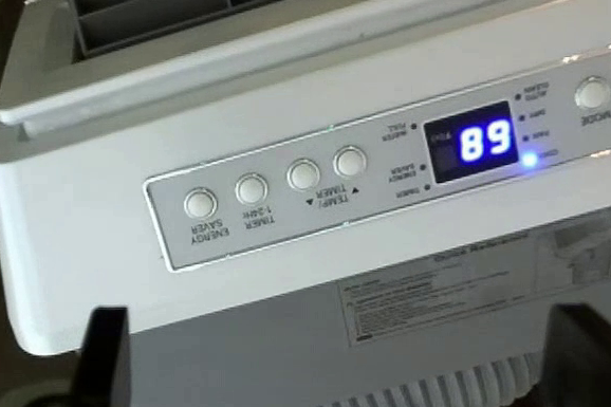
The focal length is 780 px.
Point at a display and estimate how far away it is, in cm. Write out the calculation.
Position in the image: (470, 137)
Edges: (429, 154), (514, 130)
Size in pixels = √((514 − 429)² + (154 − 130)²) = 88 px
Physical size ≈ 4.1 cm
Depth = focal length × physical size / size in pixels = 780 × 4.1 / 88 = 36.3 cm
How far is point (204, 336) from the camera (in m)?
0.426
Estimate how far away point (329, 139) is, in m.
0.369
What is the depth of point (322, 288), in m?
0.418
